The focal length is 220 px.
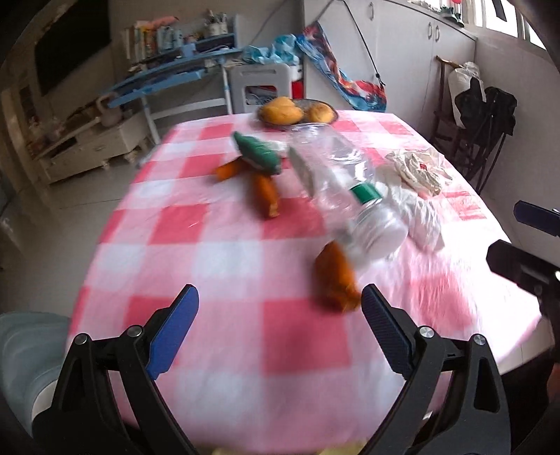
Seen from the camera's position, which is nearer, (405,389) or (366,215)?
(405,389)

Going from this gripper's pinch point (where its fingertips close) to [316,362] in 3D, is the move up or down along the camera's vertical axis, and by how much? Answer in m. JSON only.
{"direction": "down", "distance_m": 0.049}

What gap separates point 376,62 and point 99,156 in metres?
1.925

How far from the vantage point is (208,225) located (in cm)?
19.7

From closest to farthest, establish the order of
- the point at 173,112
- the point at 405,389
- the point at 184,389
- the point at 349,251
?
the point at 405,389
the point at 184,389
the point at 349,251
the point at 173,112

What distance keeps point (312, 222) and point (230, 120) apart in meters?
0.299

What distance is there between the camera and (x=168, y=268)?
0.538ft

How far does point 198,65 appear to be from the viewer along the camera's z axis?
0.750m

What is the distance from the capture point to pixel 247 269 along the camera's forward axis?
0.164 meters

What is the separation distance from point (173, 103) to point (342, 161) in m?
1.517

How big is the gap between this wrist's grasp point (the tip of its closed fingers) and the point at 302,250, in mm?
51

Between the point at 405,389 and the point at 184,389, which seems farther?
the point at 184,389

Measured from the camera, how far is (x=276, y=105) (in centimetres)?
34.0

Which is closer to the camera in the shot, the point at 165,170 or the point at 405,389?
the point at 405,389

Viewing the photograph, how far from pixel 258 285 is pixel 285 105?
1.036 ft

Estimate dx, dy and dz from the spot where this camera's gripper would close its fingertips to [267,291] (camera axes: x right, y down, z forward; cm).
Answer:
(-0.7, 1.1, 2.0)

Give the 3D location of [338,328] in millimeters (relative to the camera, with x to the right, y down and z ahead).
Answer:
(40, 67, 129)

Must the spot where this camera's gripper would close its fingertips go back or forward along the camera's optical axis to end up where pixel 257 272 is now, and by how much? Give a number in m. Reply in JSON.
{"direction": "forward", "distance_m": 0.031}

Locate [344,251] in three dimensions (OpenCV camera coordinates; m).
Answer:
(0.047, 0.017, 0.149)

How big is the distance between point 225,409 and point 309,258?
0.417 feet

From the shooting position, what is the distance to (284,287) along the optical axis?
0.153 meters

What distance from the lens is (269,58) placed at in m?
0.850

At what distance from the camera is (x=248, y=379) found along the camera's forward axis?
0.107 metres

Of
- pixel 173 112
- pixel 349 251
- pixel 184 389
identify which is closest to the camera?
pixel 184 389

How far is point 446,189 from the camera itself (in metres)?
0.220

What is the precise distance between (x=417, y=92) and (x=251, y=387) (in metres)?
1.541

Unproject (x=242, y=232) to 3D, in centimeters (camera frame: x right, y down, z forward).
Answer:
(-3.2, 0.4, 19.1)
